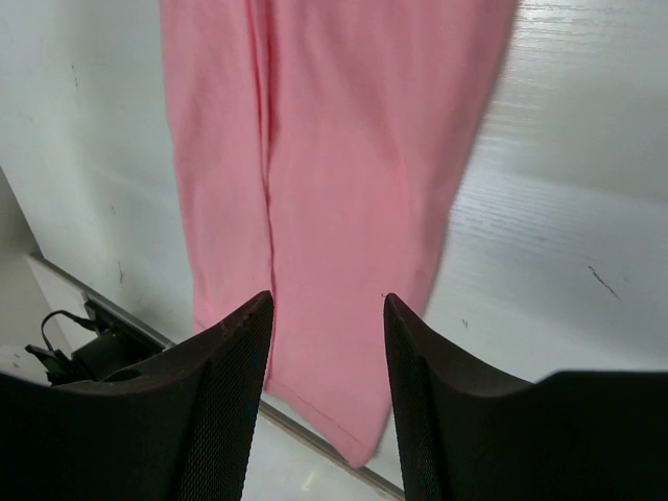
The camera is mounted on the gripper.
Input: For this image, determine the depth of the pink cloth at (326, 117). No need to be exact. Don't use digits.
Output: twenty-one centimetres
